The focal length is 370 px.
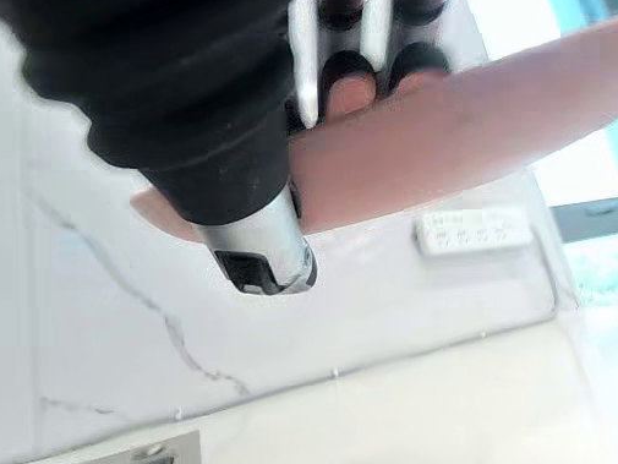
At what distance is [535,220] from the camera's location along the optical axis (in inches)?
27.29

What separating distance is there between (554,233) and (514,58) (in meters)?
0.736

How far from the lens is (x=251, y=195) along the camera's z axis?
76 mm

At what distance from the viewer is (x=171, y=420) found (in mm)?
393

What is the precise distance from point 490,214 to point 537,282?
137 mm

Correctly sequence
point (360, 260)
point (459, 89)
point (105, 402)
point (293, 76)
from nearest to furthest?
1. point (293, 76)
2. point (459, 89)
3. point (105, 402)
4. point (360, 260)

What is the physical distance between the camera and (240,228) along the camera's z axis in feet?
0.273

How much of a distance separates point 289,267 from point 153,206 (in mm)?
46

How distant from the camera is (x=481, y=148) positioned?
0.299ft

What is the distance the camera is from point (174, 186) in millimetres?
68

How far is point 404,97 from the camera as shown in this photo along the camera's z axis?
90 millimetres

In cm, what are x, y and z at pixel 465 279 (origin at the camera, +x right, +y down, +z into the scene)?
(24.2, 7.3, 60.1)

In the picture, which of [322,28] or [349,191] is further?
[322,28]

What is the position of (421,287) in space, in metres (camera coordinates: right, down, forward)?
(0.165, 0.080, 0.564)

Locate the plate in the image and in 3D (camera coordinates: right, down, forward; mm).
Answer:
(482, 124), at (40, -25, 88)

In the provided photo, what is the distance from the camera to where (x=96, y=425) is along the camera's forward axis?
1.199ft

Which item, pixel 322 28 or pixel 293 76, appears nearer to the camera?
pixel 293 76
